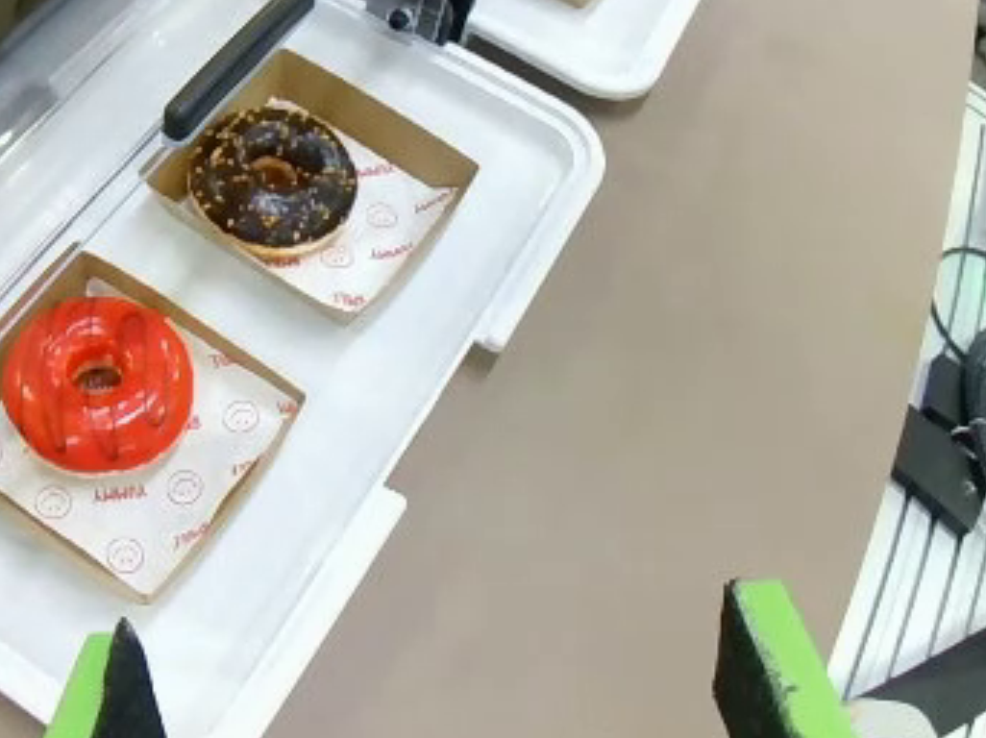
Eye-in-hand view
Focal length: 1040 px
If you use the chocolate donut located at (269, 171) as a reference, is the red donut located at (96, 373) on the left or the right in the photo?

Left

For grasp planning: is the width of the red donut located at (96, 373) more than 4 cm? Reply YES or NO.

YES

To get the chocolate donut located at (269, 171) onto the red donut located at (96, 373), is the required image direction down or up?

Down

